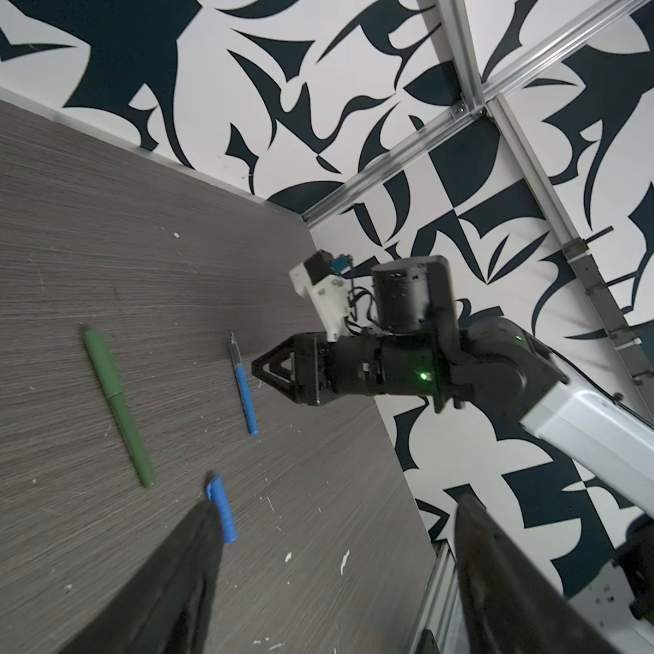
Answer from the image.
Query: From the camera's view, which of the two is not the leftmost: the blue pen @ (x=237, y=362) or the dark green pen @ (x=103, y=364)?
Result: the blue pen
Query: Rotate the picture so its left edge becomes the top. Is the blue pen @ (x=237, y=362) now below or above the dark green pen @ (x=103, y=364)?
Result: below
